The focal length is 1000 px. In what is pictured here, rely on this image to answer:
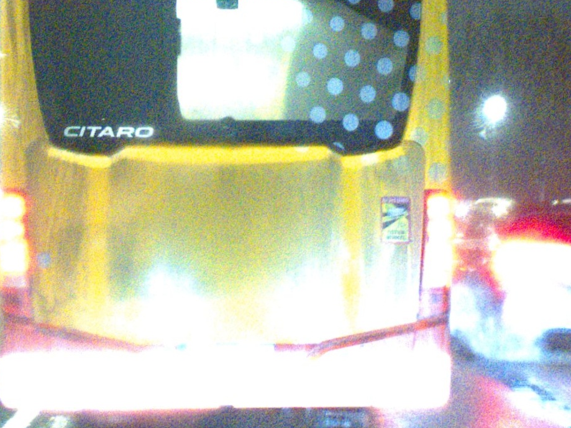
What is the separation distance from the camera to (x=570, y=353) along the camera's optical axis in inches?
399

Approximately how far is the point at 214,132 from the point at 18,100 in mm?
1053

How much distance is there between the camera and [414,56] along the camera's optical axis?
213 inches

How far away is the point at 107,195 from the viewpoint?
5.33 m

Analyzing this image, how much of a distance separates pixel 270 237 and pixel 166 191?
606 mm

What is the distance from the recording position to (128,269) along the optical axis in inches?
209

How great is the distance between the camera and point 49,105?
5321 mm

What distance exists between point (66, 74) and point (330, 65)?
4.70ft

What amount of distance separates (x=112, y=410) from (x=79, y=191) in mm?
1125

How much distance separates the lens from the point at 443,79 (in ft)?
17.9

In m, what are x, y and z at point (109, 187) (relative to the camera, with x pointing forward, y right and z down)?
(5.32, -0.94, -0.13)

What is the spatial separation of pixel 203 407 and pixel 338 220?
3.88ft

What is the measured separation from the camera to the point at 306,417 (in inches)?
210

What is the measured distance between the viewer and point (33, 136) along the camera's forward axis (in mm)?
5312

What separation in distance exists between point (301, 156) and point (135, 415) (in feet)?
5.14

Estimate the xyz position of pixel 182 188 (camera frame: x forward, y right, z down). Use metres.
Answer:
(5.35, -0.55, -0.13)

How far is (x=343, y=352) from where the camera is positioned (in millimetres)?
5420

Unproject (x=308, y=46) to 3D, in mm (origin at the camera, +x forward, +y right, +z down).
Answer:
(5384, 123, -858)
